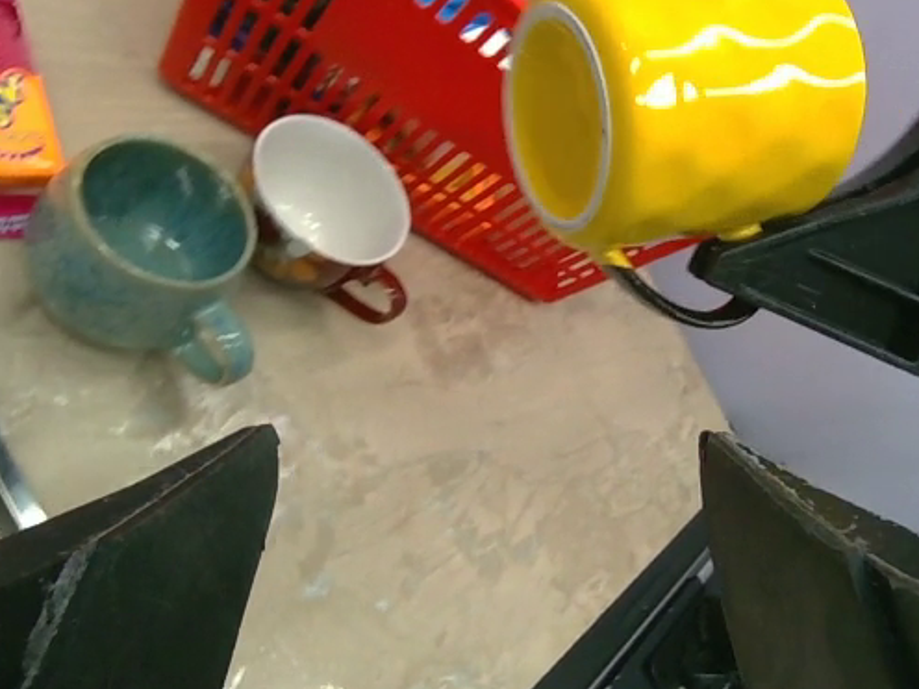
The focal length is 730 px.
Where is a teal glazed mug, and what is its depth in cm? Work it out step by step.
Position in the image: (139, 238)
Opposite edges: (122, 348), (188, 153)
Apparent size = sqrt((188 - 122)**2 + (348 - 153)**2) = 206 px
Real size ~ 11.3 cm
Depth = focal length * real size / apparent size = 730 * 11.3 / 206 = 40.0 cm
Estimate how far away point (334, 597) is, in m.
0.435
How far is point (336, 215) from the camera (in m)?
0.517
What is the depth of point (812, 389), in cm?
84.4
